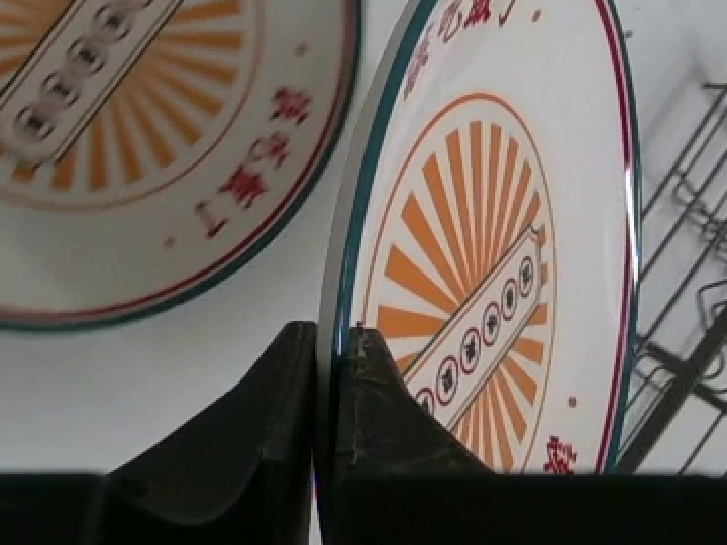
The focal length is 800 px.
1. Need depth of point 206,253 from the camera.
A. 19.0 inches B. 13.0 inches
B. 13.0 inches
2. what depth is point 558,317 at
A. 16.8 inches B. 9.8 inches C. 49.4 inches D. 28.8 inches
B. 9.8 inches
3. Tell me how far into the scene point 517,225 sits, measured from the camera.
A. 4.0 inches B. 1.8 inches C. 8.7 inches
C. 8.7 inches
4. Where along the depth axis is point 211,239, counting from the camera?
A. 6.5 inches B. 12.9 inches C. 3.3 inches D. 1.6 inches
B. 12.9 inches
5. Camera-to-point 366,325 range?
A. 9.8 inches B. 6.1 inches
B. 6.1 inches
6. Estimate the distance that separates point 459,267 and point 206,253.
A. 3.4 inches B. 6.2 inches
B. 6.2 inches
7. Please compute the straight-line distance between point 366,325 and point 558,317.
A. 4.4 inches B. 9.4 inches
A. 4.4 inches
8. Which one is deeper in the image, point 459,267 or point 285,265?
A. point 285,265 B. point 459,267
A. point 285,265
